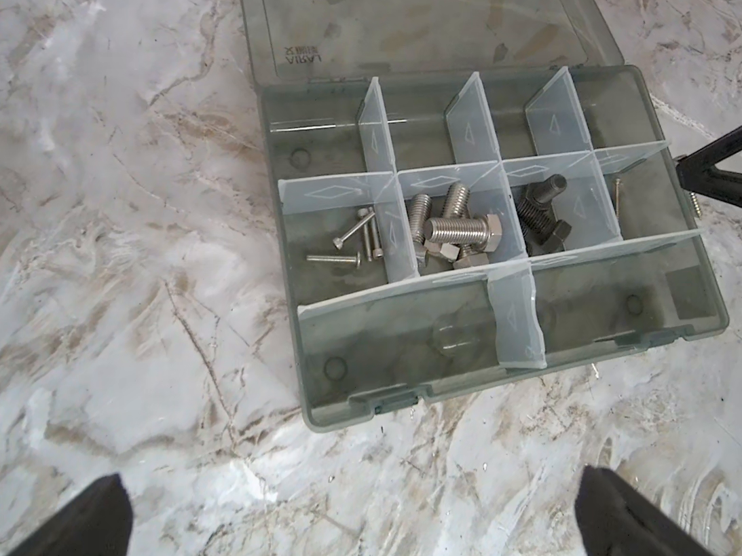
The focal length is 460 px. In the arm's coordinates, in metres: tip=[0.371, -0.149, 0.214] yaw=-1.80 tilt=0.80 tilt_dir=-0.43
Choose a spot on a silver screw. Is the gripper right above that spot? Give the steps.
Silver screw: pixel (313, 258)
Going straight down, the gripper lands at: (284, 437)
Error right in the picture ≈ 0.014 m
Error up in the picture ≈ 0.105 m
Picture right, in the arm's axes = (cos(yaw), sin(yaw)) = (cos(-1.80), sin(-1.80)) = (-0.227, -0.974)
Picture up, in the arm's axes = (-sin(yaw), cos(yaw)) = (0.974, -0.227)
Move = error right × picture right + error up × picture up = 0.014 × (-0.227, -0.974) + 0.105 × (0.974, -0.227) = (0.099, -0.037) m
New position = tip + move = (0.371, -0.149) + (0.099, -0.037) = (0.470, -0.186) m
Length of the move = √(0.099² + (-0.037)²) = 0.106 m
Lined up (within 0.02 m)? 0.106 ≥ 0.02, so no
